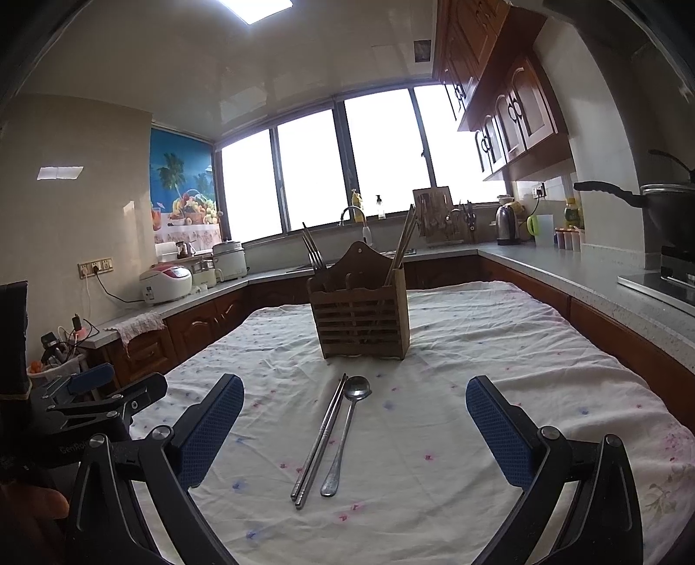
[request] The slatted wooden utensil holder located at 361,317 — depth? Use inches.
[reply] 16.3 in
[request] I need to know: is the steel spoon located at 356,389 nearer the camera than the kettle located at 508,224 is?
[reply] yes
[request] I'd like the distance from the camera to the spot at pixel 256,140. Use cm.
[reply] 218.1 cm
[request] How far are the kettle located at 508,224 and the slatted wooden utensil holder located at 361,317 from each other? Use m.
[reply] 1.297 m
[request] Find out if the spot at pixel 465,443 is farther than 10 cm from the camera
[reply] yes
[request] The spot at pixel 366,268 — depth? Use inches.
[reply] 17.9 in
